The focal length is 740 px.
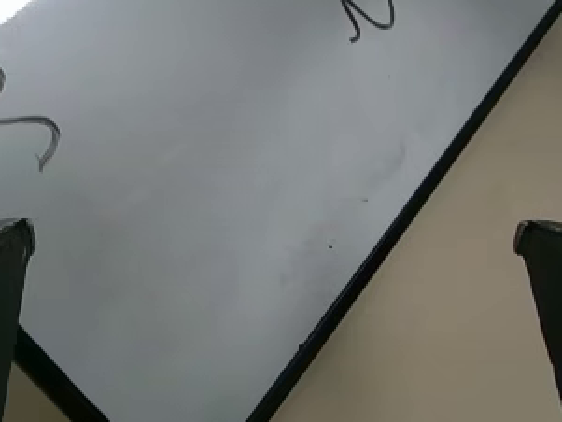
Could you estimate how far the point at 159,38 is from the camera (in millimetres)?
160

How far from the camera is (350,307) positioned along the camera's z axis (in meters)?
0.183

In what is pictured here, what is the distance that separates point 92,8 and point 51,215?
0.045m

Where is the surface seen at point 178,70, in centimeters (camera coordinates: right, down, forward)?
(-2.3, -3.1, 16.2)

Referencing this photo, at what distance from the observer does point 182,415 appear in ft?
0.501

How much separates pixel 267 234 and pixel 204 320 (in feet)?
0.085

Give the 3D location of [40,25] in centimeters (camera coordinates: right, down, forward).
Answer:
(-4.9, -3.8, 14.5)

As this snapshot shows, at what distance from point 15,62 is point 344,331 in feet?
0.340

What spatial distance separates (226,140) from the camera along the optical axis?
0.167 meters

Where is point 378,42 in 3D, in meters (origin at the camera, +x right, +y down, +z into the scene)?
(0.026, -0.045, 0.199)

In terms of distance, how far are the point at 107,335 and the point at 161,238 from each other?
2.3 cm

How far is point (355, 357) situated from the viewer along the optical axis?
0.187 metres

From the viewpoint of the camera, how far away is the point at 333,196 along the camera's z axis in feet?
0.605

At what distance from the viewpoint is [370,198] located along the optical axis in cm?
19.1

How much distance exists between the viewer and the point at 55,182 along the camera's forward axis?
0.468 ft

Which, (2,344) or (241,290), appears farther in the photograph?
(241,290)

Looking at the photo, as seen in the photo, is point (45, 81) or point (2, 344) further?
point (45, 81)

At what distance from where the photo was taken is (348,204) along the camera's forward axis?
186 millimetres

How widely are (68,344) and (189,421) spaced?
0.104ft
